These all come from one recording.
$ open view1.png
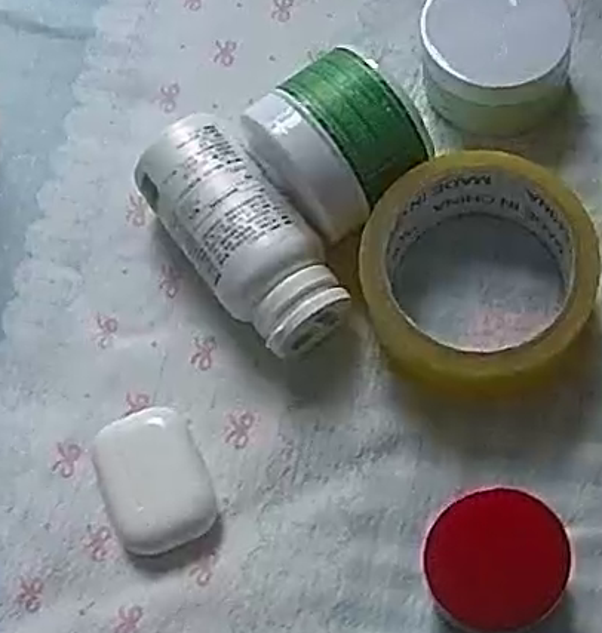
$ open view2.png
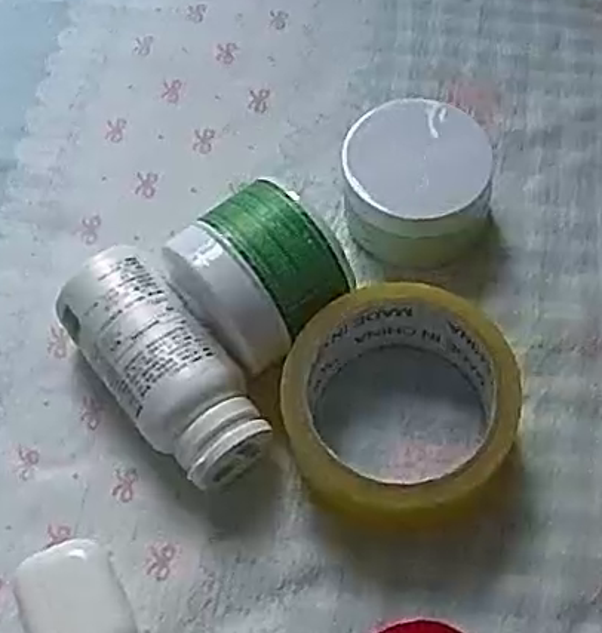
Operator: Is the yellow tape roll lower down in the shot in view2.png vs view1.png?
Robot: yes
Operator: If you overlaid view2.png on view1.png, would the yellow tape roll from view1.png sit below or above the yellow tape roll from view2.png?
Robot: above
